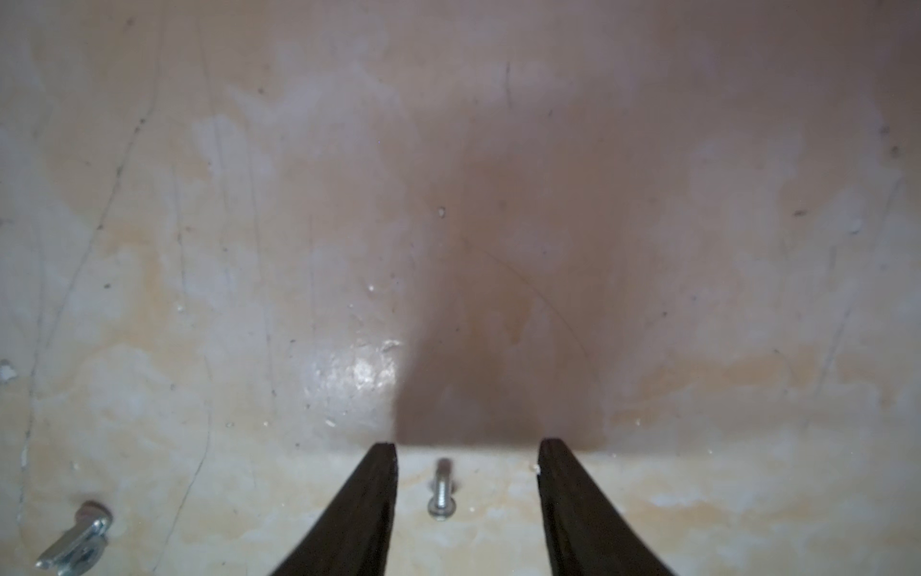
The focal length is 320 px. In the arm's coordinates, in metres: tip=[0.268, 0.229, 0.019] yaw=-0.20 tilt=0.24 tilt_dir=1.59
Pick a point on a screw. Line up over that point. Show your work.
Screw: at (442, 507)
Going straight down, the gripper lands at: (466, 442)
Offset right in the image ≈ -0.008 m
Offset up in the image ≈ -0.025 m
Image right, in the arm's axes = (cos(yaw), sin(yaw)) = (cos(-0.20), sin(-0.20)) = (0.980, -0.199)
Image up, in the arm's axes = (-sin(yaw), cos(yaw)) = (0.199, 0.980)
Move = offset right * image right + offset up * image up = -0.008 * (0.980, -0.199) + (-0.025) * (0.199, 0.980) = (-0.013, -0.023) m
Goal = tip + move = (0.268, 0.229) + (-0.013, -0.023) = (0.255, 0.206) m
Length of the move = sqrt((-0.013)^2 + (-0.023)^2) = 0.026 m
Lined up already (within 0.02 m)? 0.026 >= 0.02, so no
